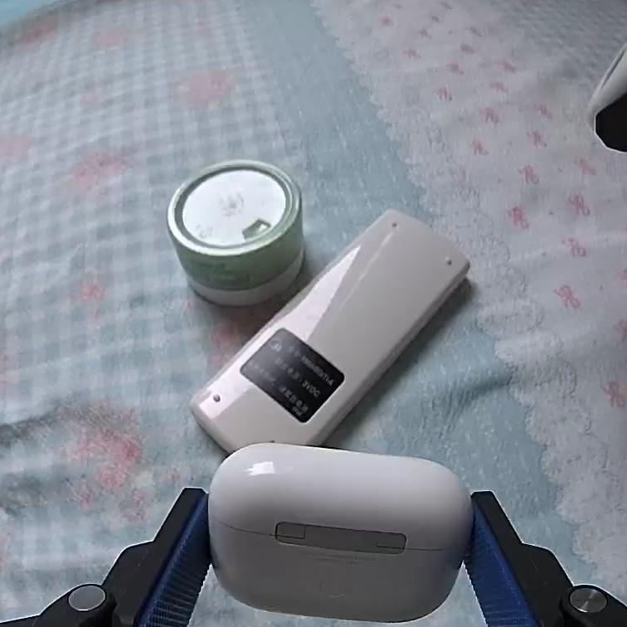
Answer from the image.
Do you know how wide the green-lidded tin at (235, 216) is? A rough figure will do.

6 centimetres

open gripper how much for the white remote? A rough figure will do.

6 centimetres

Depth of the green-lidded tin at (235, 216) from the viewer? A rough figure will do.

24 centimetres

